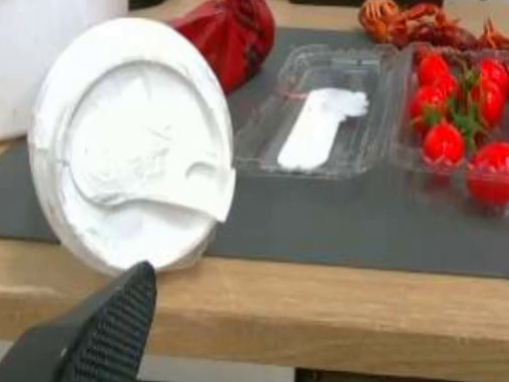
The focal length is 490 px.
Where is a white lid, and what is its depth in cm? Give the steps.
Location: (131, 133)
Endpoints: (30, 153), (232, 136)
Apparent size = sqrt((232 - 30)^2 + (153 - 136)^2) = 203 px
Physical size ≈ 8.3 cm
Distance = focal length * physical size / apparent size = 490 * 8.3 / 203 = 20.0 cm
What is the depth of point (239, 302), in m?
0.23
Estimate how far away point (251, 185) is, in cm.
30.3
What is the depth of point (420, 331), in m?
0.21
